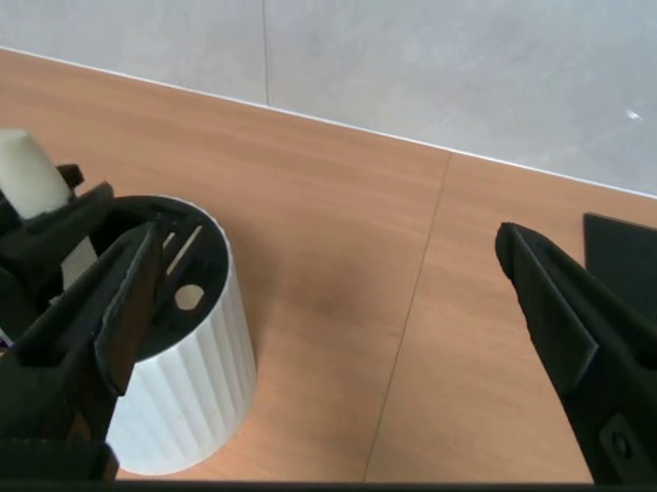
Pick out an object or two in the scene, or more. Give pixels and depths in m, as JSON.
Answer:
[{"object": "holder", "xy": [192, 390], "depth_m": 0.315}]

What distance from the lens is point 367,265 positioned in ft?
1.936

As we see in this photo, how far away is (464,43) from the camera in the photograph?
0.593m

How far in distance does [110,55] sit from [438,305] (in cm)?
73.9

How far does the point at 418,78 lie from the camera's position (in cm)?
64.5

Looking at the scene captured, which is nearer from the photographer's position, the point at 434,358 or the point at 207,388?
the point at 207,388

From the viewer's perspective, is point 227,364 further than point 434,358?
No

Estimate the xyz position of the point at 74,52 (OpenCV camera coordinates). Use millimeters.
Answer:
(-496, -378, 830)

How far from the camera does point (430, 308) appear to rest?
0.552 m

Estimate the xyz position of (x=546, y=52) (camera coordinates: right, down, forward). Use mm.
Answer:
(270, -241, 568)

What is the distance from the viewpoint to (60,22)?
788 millimetres

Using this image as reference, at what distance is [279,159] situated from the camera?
698mm

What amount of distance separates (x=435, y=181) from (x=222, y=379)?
1.480 feet

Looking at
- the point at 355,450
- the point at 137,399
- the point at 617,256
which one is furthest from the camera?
the point at 617,256

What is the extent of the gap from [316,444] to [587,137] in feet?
1.757

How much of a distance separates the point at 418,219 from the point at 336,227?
0.382 feet

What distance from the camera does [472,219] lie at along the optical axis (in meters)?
0.636

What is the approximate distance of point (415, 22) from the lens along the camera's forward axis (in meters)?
0.594
